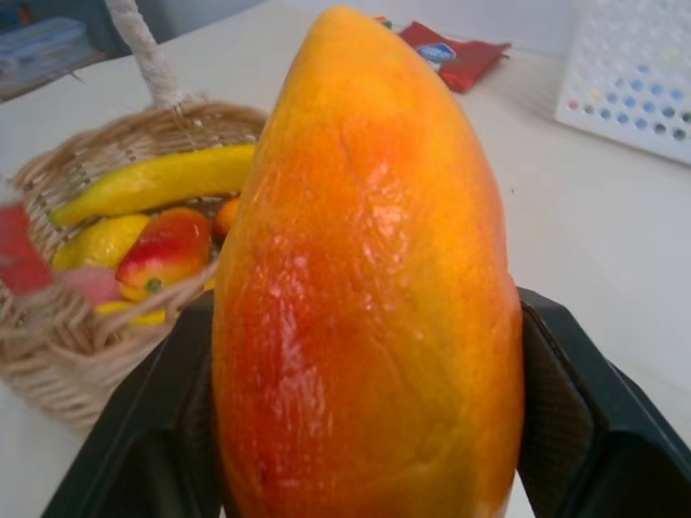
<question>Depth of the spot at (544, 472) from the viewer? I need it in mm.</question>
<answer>65 millimetres</answer>
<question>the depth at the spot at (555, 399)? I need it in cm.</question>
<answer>6.2 centimetres</answer>
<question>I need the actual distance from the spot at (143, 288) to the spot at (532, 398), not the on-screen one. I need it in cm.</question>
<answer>21.5 centimetres</answer>
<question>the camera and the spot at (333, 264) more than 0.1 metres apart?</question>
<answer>No</answer>
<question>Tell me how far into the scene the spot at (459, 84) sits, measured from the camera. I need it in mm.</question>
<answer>469 millimetres</answer>
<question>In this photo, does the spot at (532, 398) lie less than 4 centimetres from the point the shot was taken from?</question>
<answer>No</answer>
